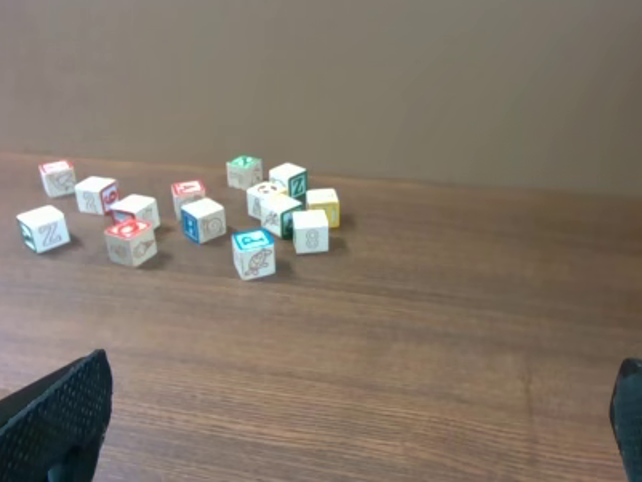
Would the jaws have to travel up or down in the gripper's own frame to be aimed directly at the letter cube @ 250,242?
Down.
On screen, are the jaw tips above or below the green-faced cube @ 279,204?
Below.
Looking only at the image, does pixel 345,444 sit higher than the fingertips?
No.
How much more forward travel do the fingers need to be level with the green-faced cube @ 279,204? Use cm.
37.4 centimeters.
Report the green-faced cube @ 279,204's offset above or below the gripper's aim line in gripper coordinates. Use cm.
14.5 centimeters down.
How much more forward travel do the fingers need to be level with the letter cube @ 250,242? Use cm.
30.5 centimeters.
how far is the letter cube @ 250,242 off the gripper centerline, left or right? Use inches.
3.7 inches left.
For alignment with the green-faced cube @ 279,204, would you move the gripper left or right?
Left.
